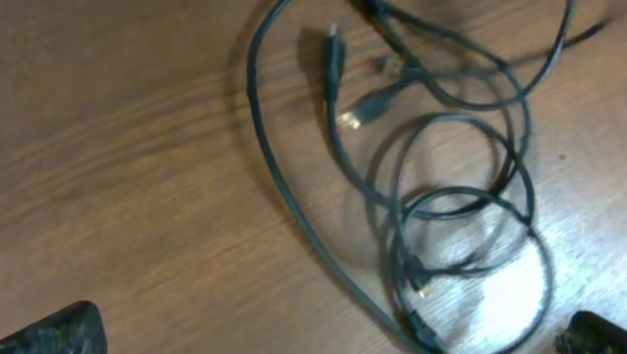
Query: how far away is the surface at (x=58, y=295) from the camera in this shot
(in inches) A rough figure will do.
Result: 11 in
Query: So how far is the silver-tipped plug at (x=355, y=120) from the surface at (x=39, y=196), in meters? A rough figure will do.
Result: 0.20 m
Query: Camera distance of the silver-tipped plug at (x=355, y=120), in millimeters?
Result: 336 mm
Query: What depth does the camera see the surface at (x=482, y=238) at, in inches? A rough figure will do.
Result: 14 in
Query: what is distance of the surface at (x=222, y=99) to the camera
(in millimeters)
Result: 312 mm
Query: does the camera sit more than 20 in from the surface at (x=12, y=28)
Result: No
